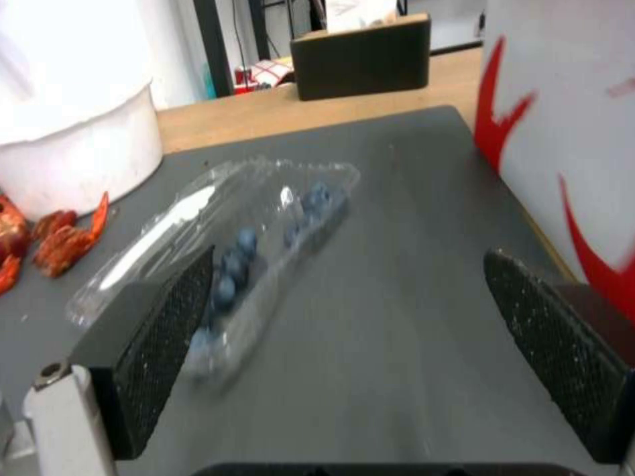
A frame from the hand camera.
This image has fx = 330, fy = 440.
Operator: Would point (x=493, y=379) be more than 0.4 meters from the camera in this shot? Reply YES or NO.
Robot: NO.
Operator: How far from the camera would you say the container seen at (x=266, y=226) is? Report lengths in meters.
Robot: Estimated at 0.33 meters.
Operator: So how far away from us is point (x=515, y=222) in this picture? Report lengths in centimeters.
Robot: 27 centimeters.
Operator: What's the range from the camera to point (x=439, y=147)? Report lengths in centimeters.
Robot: About 38 centimeters from the camera.
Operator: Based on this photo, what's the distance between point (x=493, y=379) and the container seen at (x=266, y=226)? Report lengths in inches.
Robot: Roughly 9 inches in a straight line.
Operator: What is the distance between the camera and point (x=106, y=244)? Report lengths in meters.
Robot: About 0.36 meters.
